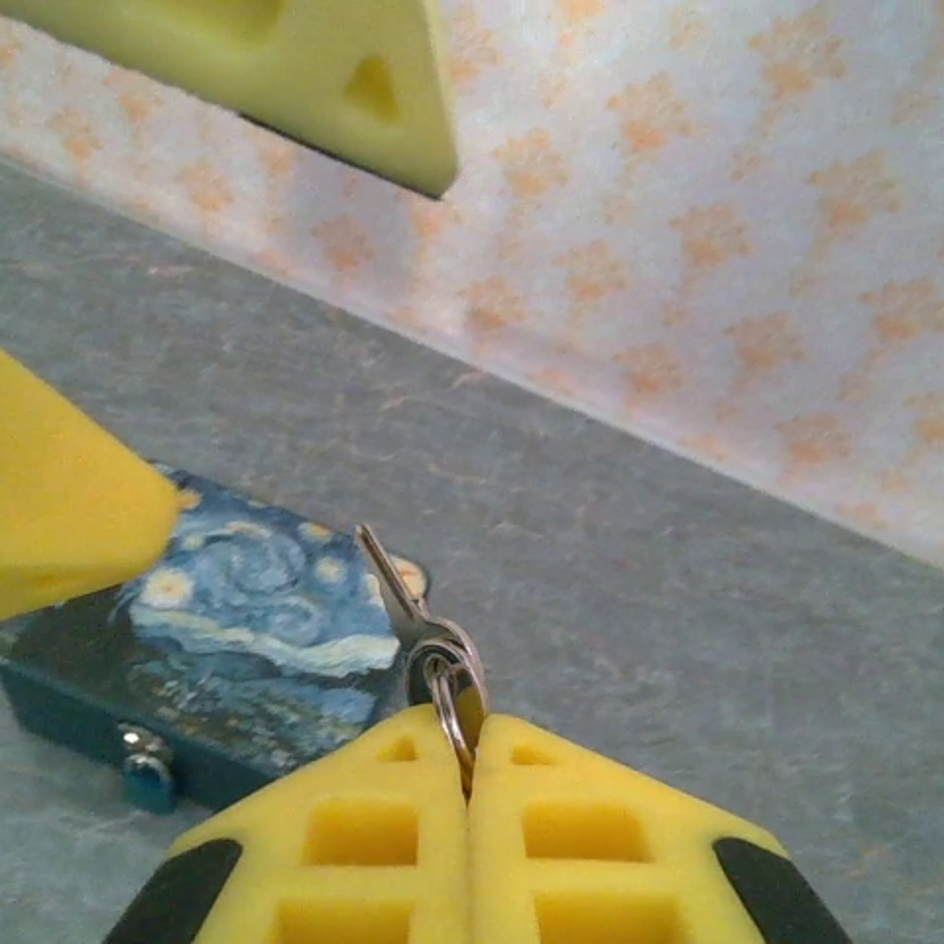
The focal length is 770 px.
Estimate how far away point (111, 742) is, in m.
0.345
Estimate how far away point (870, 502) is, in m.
0.631
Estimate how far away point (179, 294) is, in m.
0.636
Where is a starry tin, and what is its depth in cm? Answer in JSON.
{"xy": [213, 673], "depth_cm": 33.7}
